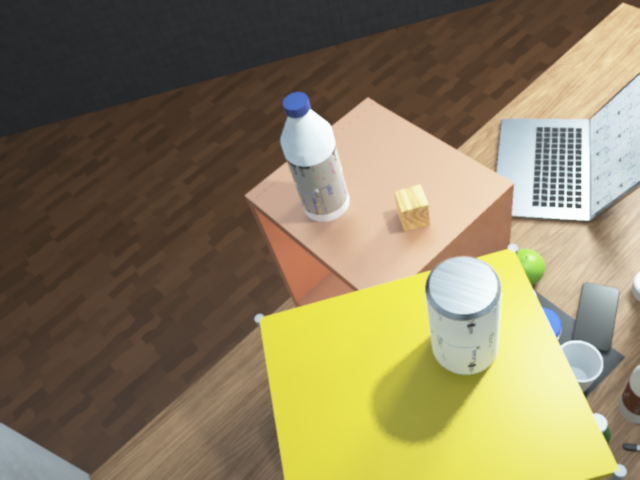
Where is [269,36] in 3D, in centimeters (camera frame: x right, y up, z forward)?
(-26.3, 106.2, 332.4)

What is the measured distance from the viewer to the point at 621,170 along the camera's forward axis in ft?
4.657

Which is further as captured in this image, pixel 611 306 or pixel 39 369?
pixel 39 369

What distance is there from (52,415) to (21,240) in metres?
0.975

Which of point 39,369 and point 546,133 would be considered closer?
point 546,133

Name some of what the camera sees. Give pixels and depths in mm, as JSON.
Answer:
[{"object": "laptop", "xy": [573, 160], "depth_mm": 1579}, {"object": "can", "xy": [464, 314], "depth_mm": 542}]

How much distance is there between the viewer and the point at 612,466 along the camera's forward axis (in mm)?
563

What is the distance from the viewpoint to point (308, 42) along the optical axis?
133.56 inches

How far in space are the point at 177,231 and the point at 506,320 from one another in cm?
237.1

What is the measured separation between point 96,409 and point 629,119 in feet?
6.756

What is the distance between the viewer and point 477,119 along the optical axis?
2915 mm

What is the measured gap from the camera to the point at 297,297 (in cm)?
114.2

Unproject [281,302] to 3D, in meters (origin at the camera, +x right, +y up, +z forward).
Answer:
(-0.154, -0.250, 2.549)

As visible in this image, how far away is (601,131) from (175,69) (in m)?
2.420

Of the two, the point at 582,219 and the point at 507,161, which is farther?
the point at 507,161

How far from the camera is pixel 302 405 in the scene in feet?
2.143

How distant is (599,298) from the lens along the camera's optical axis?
1.358 m

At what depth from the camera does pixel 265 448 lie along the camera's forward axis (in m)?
1.321
